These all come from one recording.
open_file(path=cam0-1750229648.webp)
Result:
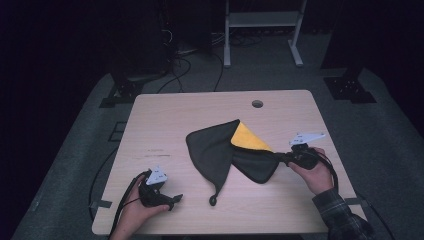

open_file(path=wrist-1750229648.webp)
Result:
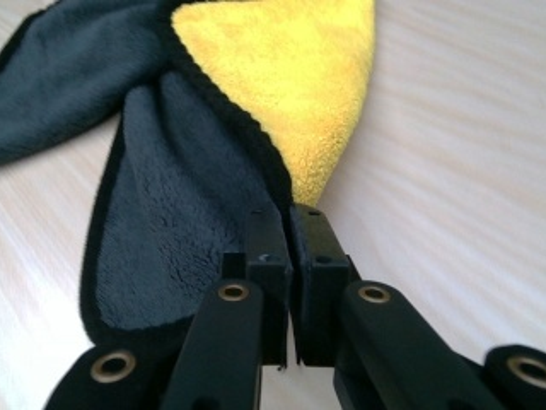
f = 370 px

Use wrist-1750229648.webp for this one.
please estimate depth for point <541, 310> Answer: About 155 mm from the camera.
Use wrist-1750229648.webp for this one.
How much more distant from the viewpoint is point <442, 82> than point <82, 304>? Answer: That's about 65 mm.
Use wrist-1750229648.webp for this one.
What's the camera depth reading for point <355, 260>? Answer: Approximately 167 mm.
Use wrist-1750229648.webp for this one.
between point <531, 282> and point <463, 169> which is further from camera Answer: Point <463, 169>, by depth.
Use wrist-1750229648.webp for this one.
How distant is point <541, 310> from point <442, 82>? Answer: Looks like 131 mm.
